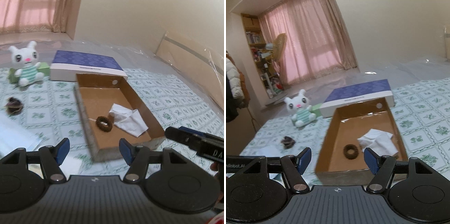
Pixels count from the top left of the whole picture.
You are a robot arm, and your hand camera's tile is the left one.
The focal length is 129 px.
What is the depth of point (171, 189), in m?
0.044
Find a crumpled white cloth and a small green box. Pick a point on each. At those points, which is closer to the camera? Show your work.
Crumpled white cloth: pixel (128, 119), depth ≈ 39.6 cm
Small green box: pixel (45, 66), depth ≈ 54.0 cm
Compare the depths: 39.6 < 54.0
Closer to the camera: crumpled white cloth
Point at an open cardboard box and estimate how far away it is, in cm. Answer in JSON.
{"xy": [139, 102], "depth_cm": 44.6}
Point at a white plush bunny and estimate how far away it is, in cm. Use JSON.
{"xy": [27, 63], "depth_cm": 42.7}
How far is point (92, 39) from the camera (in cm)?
126.2
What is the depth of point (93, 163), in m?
0.295
